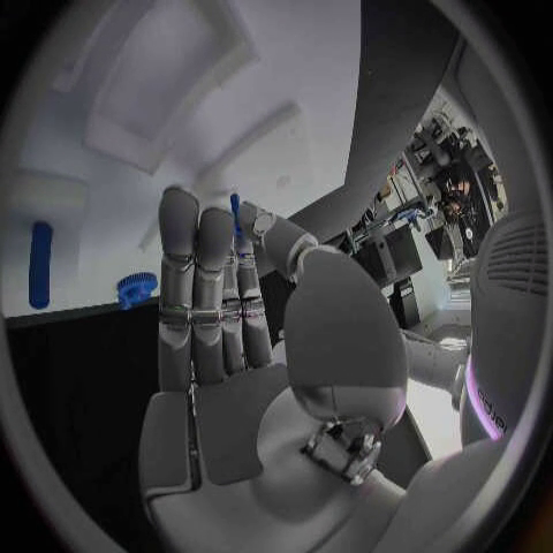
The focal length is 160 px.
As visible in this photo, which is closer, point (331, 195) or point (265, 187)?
point (265, 187)

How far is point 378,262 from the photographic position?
1.03 metres

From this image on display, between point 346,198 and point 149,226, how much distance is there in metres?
0.32

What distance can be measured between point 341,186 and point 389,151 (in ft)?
0.30

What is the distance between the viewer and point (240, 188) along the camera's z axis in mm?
127

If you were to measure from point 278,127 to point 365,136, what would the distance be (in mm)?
116

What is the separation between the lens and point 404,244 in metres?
0.89

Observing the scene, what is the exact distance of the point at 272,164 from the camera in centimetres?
11.7

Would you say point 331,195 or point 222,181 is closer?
point 222,181

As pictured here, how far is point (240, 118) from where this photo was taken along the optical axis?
0.239 ft

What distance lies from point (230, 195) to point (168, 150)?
0.225 ft

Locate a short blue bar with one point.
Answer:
(42, 263)

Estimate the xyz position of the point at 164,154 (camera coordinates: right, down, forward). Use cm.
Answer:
(-6.4, -5.8, 6.9)

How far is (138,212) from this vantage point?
91mm

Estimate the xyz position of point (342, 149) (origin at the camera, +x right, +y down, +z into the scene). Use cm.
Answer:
(7.4, -10.6, 13.2)

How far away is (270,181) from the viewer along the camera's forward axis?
0.449 ft

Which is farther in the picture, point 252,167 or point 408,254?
point 408,254

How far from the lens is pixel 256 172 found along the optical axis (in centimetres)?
11.8

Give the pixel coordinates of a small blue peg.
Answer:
(235, 210)
